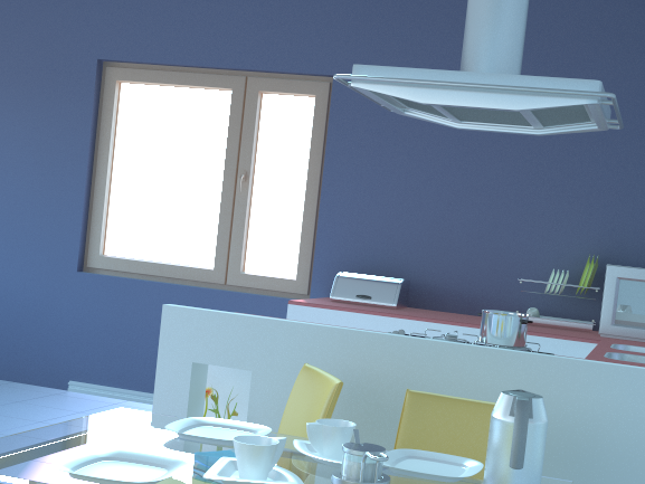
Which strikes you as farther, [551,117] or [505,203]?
[505,203]

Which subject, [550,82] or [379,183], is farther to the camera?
[379,183]

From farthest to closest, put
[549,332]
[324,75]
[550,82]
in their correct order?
[324,75] > [549,332] > [550,82]

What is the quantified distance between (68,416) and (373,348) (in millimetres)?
2692

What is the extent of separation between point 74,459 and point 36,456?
0.37 ft

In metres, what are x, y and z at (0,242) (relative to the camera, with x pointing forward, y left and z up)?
(6.23, 1.94, -0.01)

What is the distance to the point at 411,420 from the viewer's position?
2.63 m

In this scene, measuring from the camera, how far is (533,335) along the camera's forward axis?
455 cm

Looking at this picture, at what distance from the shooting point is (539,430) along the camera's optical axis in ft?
6.35

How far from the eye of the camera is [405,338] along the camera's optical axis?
10.2 ft

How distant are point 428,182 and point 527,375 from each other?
248 cm

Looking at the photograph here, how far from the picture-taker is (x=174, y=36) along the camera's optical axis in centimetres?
588

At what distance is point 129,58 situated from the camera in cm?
597

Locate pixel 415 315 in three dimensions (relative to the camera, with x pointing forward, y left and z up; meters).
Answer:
(4.80, -0.45, -0.36)

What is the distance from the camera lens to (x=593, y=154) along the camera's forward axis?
16.6 ft

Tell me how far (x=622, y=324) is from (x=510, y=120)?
1.64 meters

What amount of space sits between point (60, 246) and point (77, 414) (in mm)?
1162

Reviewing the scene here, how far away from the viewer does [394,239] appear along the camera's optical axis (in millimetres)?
5412

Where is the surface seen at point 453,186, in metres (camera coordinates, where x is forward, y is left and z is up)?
(5.31, -0.70, 0.30)

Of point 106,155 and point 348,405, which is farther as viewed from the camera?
point 106,155

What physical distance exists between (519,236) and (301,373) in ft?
8.21

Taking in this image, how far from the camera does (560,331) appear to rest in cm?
475

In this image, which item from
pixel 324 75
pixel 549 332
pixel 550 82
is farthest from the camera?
pixel 324 75
